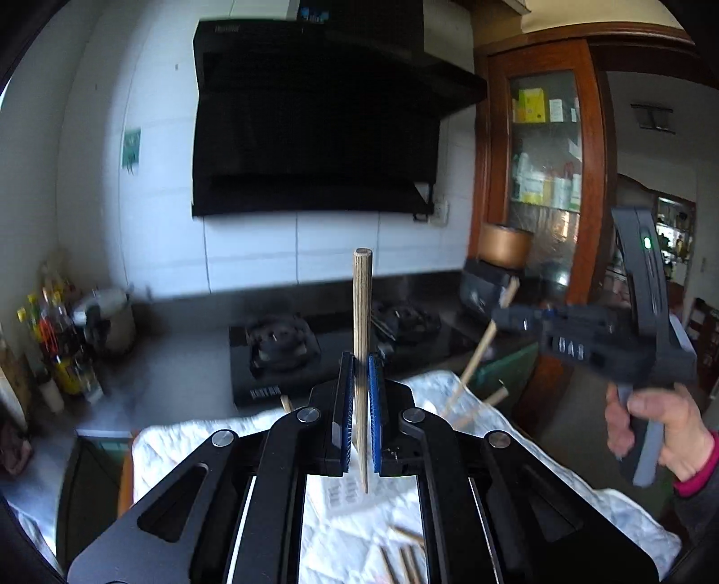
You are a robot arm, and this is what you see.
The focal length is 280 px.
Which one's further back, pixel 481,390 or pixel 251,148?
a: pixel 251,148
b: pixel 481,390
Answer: b
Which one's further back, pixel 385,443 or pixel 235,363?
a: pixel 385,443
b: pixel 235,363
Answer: b
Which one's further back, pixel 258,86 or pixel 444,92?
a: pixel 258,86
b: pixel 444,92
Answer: b
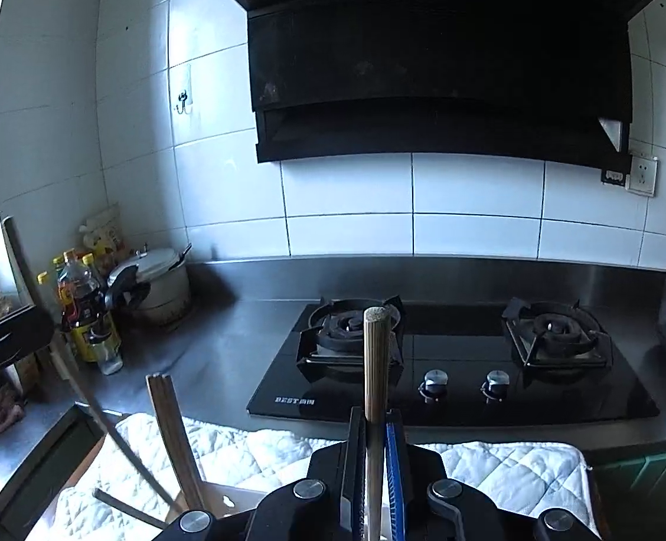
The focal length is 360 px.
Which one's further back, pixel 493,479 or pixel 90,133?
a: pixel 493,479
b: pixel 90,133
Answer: b
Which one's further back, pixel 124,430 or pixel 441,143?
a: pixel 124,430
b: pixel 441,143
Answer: b
